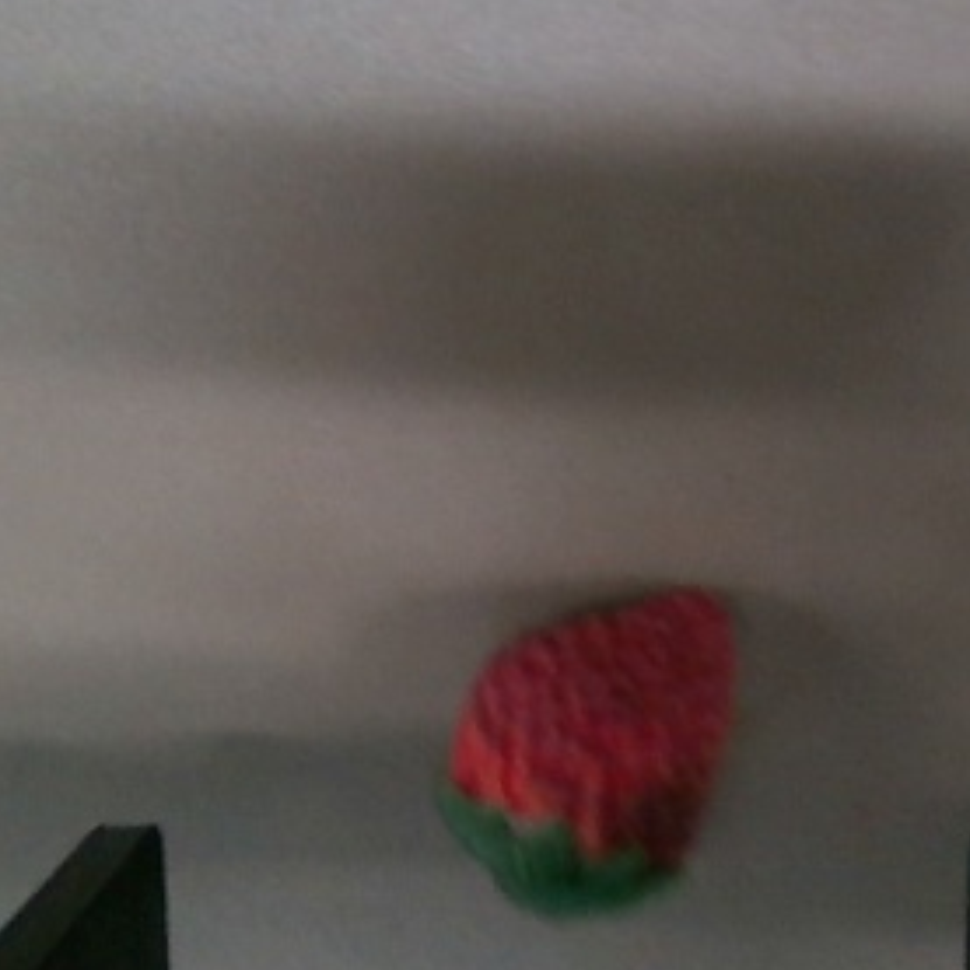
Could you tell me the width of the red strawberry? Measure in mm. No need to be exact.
29

